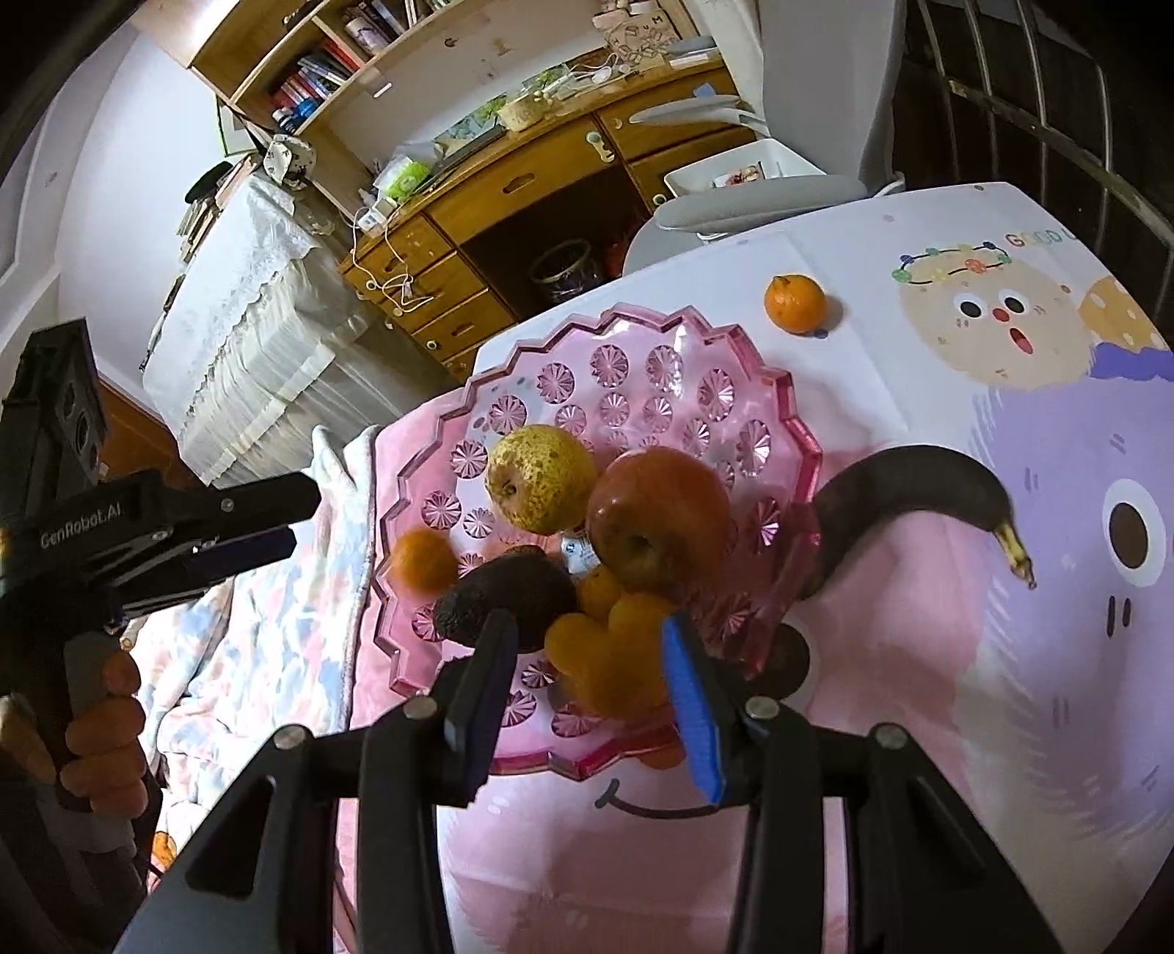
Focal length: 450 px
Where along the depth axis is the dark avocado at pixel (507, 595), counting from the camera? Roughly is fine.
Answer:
Roughly 23 cm.
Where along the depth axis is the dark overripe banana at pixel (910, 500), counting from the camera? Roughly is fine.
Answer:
Roughly 19 cm.
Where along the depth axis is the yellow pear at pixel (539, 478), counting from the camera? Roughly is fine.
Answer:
Roughly 25 cm.
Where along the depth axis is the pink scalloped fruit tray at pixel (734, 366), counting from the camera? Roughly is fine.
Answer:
Roughly 22 cm.
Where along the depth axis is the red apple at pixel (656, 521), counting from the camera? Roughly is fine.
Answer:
Roughly 19 cm.
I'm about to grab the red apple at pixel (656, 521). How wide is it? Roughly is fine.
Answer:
Roughly 7 cm.
